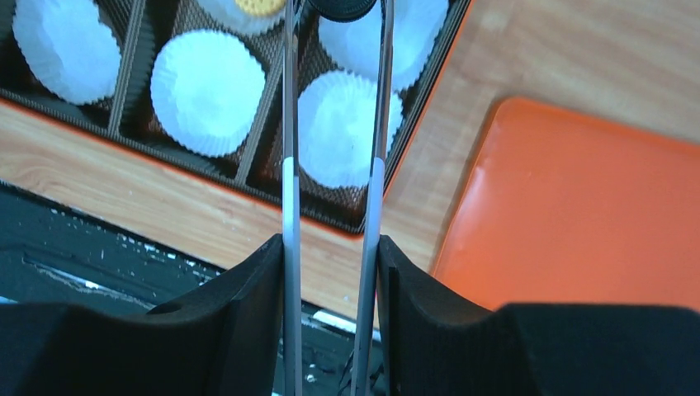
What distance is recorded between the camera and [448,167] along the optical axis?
0.309 m

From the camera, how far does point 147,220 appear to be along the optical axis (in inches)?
13.38

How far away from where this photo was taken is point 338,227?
0.911 feet

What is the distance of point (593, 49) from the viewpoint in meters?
0.276

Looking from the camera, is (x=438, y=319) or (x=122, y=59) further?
(x=122, y=59)

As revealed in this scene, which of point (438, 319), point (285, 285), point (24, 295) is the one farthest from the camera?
point (24, 295)

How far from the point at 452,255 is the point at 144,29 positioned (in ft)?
1.019

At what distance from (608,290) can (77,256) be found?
1.711 feet

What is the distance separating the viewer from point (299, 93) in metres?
0.283

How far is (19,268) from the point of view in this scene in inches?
14.07

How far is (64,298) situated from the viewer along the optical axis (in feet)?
1.201

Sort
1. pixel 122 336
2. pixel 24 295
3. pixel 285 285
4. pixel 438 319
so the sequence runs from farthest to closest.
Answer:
pixel 24 295 → pixel 285 285 → pixel 438 319 → pixel 122 336

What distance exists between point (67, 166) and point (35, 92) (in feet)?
0.250

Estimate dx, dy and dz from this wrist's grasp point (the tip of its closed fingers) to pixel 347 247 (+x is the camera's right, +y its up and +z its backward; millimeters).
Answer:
(7, -30, -187)

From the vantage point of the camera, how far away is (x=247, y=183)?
274mm

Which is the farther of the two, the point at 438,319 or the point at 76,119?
the point at 76,119

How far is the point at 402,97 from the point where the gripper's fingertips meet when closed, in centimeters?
16.3

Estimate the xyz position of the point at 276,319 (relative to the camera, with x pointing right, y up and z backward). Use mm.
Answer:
(-22, -39, -112)

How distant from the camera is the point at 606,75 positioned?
281 mm

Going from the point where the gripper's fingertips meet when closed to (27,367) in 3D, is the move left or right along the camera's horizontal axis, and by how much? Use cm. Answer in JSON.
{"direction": "left", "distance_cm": 2.2}

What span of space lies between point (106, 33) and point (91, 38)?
0.076ft

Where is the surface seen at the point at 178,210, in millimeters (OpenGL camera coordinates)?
(-159, -14, -335)

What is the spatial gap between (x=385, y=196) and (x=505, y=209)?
0.354 feet

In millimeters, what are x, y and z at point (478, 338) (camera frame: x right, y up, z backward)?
(15, -16, -40)

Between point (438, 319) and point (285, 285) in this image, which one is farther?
point (285, 285)

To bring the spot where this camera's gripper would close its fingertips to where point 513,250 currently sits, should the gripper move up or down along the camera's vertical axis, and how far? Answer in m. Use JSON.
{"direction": "down", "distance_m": 0.031}

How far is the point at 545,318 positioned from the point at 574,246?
1.142ft
